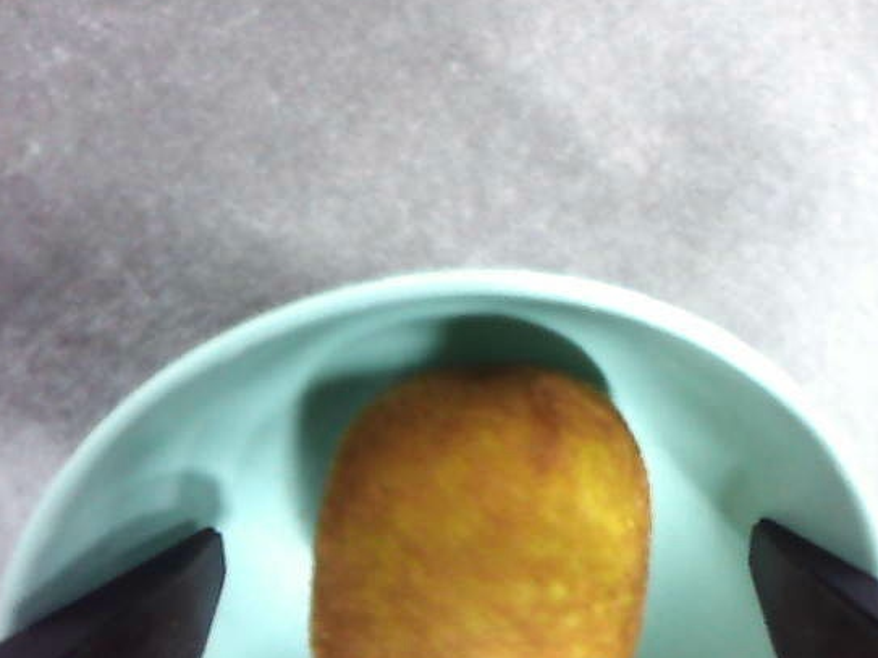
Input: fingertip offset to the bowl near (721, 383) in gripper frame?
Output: The gripper-frame move from the fingertips to the bowl near (721, 383) is 1.5 inches to the right, 1.0 inches up and 0.3 inches forward.
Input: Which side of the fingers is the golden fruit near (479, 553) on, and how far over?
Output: The lateral shift required before the jaws line up with the golden fruit near (479, 553) is 0.1 inches to the left.
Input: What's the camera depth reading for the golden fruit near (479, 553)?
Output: The golden fruit near (479, 553) appears at a camera distance of 4.4 inches.
